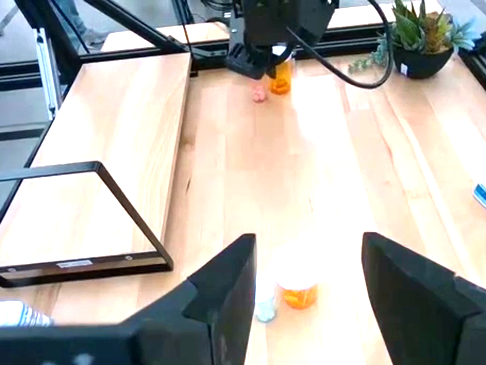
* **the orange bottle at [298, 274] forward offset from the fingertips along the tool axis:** 17.5 cm
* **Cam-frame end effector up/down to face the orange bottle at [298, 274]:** down
